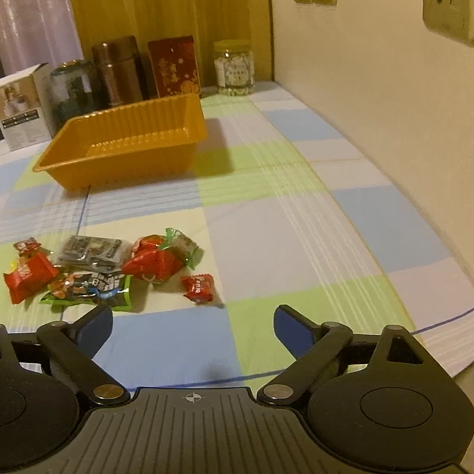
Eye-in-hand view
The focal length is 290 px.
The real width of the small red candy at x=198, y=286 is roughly 24 millimetres.
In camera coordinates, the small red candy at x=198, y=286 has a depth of 261 millimetres.
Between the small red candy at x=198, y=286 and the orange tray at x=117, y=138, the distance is 408 millimetres.
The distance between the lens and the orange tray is 544 millimetres.
